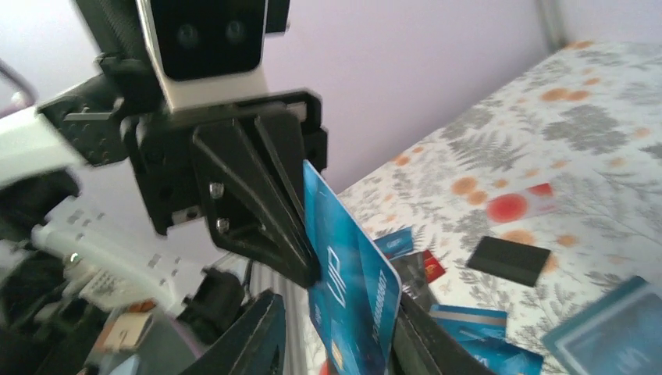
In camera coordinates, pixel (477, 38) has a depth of sixty-seven centimetres.
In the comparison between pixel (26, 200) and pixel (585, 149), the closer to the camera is pixel (26, 200).
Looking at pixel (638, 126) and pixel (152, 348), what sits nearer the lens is pixel (638, 126).
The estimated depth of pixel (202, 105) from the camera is sixteen centimetres.
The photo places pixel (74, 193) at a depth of forty-two centimetres.
